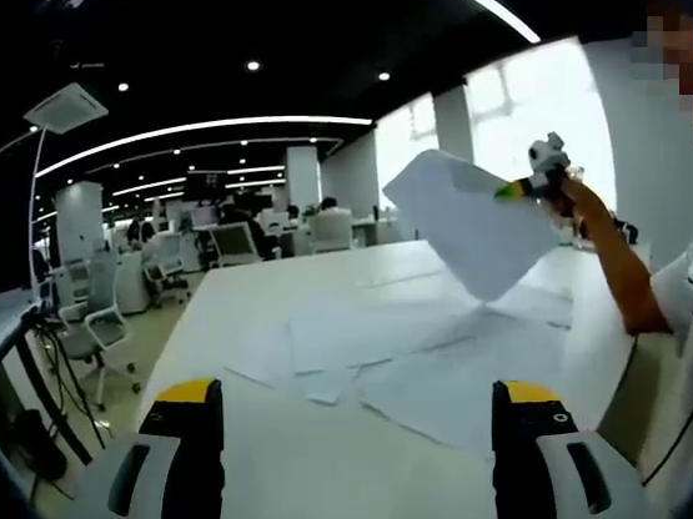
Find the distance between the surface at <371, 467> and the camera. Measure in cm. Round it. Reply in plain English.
From where the picture was taken, the surface at <371, 467> is about 16 cm away.
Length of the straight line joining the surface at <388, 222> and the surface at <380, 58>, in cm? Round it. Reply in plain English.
The 3D distance between the surface at <388, 222> and the surface at <380, 58> comes to 232 cm.
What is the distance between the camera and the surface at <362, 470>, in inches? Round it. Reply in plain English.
In camera coordinates, the surface at <362, 470> has a depth of 6 in.
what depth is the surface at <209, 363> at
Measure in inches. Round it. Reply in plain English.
From the viewpoint of this photo, the surface at <209, 363> is 13 in away.
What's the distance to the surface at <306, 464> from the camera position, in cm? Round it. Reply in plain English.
The estimated depth of the surface at <306, 464> from the camera is 17 cm.
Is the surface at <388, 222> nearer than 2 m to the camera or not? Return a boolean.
false
